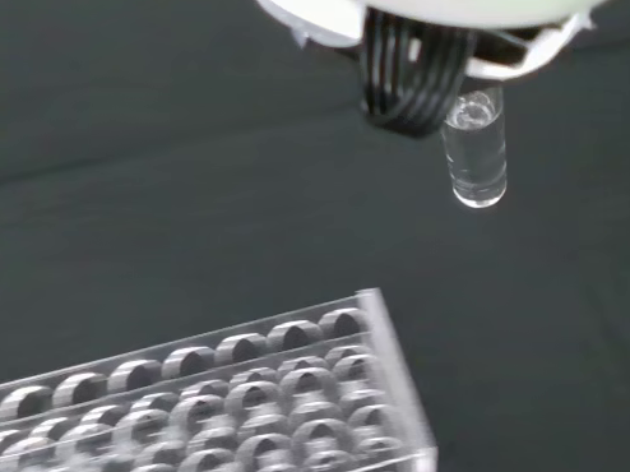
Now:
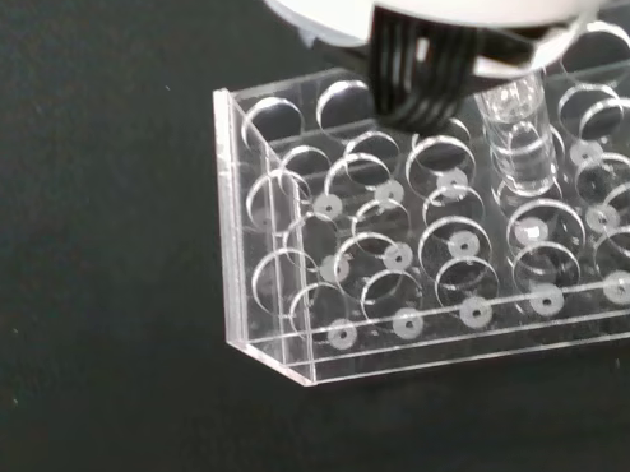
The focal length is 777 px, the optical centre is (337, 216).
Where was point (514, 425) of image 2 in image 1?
out of view
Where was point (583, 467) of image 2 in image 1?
out of view
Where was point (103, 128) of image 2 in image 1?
out of view
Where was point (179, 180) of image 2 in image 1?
out of view
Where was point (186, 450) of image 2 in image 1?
out of view
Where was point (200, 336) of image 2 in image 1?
out of view
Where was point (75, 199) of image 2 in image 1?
out of view
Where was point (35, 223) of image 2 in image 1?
out of view
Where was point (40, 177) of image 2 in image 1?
out of view
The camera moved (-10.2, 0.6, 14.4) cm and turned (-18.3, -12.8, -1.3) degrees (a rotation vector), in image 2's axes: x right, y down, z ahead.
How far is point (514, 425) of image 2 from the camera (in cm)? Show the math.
Same point in image 1: out of view, so can't triangulate
Depth by eye: about 25.5 cm
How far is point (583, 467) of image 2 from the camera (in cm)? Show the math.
Same point in image 1: out of view, so can't triangulate
Depth by eye: about 24.6 cm
